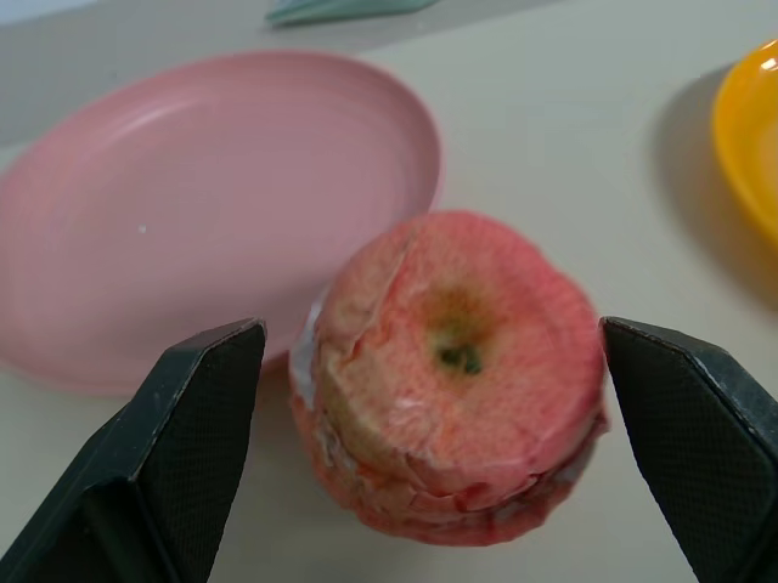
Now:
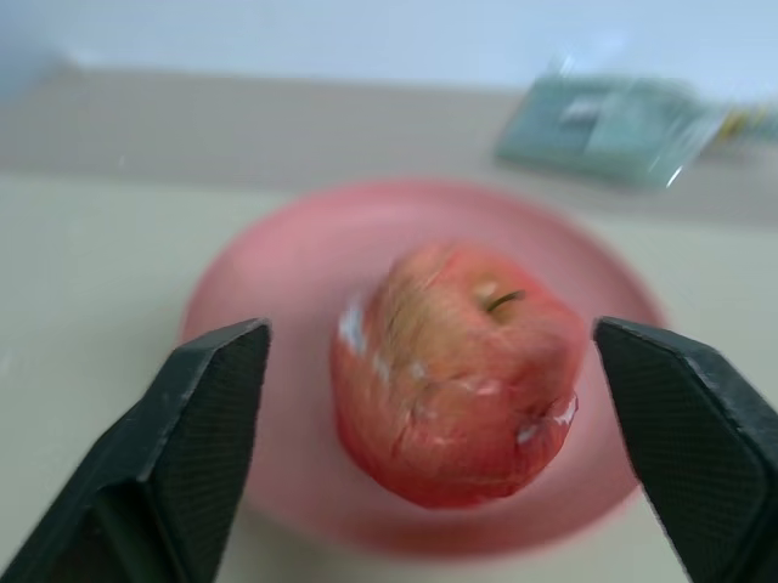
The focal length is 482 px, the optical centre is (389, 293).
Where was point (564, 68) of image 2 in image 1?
out of view
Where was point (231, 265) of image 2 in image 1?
[19, 207]
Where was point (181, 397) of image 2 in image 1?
on the gripper
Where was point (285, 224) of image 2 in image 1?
[67, 149]
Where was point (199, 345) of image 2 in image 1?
on the gripper
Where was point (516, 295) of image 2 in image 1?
moved
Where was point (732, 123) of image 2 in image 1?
out of view
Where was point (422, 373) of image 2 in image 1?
moved
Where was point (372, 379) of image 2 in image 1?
moved
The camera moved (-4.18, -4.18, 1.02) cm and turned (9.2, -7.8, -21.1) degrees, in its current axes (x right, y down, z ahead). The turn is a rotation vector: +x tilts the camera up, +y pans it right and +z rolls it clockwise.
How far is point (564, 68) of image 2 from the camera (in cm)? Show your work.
Same point in image 1: out of view, so can't triangulate
Estimated depth ≈ 39.7 cm
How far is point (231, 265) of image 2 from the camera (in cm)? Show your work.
Same point in image 1: (19, 207)
Lens distortion: small
With the camera's turn undone = (19, 207) rotated by (-9.2, 7.8, 21.1) degrees = (157, 186)
Shift in y = 186 − 265 = -79 px
Pixels from centre = 186 − 293 = -107 px
Depth = (focal length × move down − pixels from centre × move ahead) / shift = (482 × (-4.18) − (-107) × 1.02) / (-79) = (-2014.76 − (-109.14)) / (-79) = -1905.62 / (-79) = 24.1 cm
